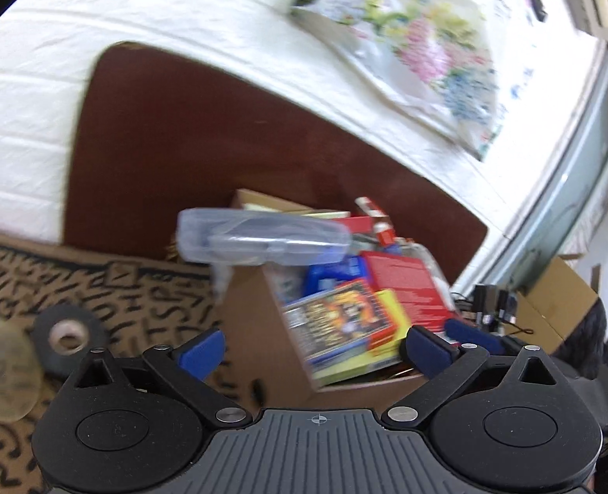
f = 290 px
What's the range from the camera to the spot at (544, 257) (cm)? 116.9
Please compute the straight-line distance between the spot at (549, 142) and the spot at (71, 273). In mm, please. 1187
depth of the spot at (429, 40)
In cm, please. 29.4
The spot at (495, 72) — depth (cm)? 30.9
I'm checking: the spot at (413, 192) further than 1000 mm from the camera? No.
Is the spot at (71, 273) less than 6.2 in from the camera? No.
